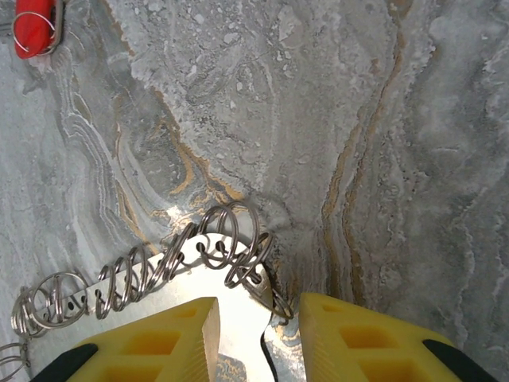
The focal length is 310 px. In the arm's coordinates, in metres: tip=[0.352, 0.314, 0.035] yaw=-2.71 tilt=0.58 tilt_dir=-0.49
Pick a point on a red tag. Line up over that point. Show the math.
Red tag: pixel (33, 29)
Going straight down, the gripper lands at: (276, 292)
Offset right in the picture ≈ -0.112 m
Offset up in the picture ≈ 0.112 m
Picture right, in the arm's axes = (cos(yaw), sin(yaw)) = (cos(-2.71), sin(-2.71)) = (-0.908, -0.418)
Picture up, in the arm's axes = (-sin(yaw), cos(yaw)) = (0.418, -0.908)
Move = offset right × picture right + offset up × picture up = -0.112 × (-0.908, -0.418) + 0.112 × (0.418, -0.908) = (0.149, -0.055) m
Target = tip + move = (0.352, 0.314) + (0.149, -0.055) = (0.501, 0.259) m
Distance to move = √(0.149² + (-0.055)²) = 0.159 m
Lined up to begin with (within 0.02 m)? 0.159 ≥ 0.02, so no
